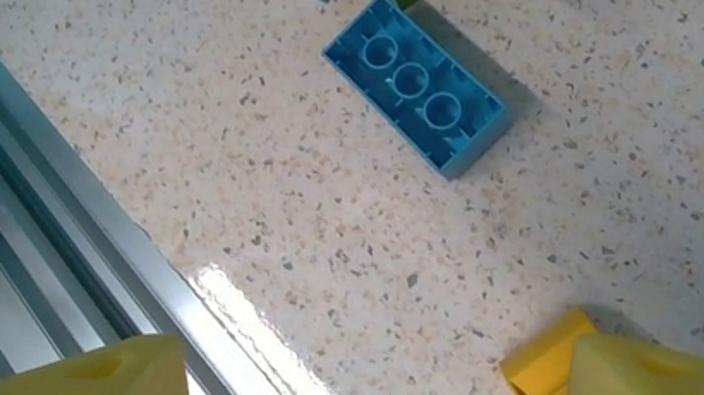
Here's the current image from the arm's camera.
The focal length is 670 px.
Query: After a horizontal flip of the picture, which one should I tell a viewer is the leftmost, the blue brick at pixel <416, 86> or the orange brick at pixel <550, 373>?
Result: the orange brick
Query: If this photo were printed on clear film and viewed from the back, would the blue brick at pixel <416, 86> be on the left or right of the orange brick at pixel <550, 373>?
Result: right
